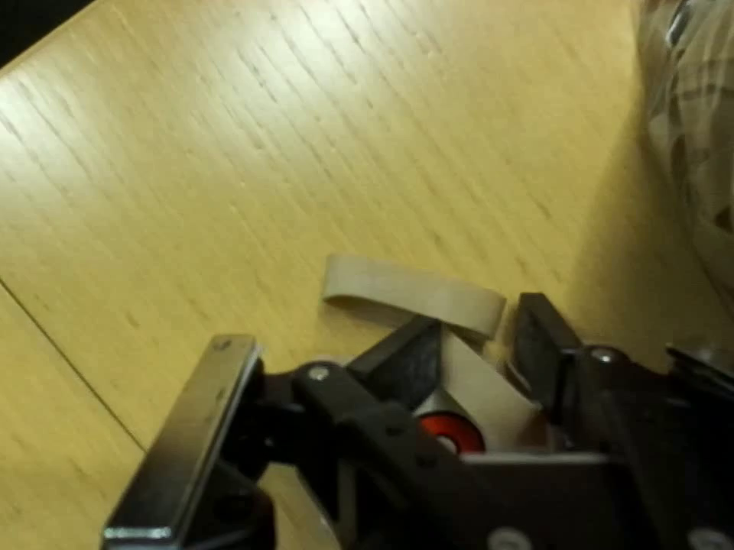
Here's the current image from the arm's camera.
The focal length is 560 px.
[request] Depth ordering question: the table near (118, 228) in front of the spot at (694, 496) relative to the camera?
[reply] No
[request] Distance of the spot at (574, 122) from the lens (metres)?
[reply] It's about 0.17 m away.
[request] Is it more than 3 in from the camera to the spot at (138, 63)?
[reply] Yes
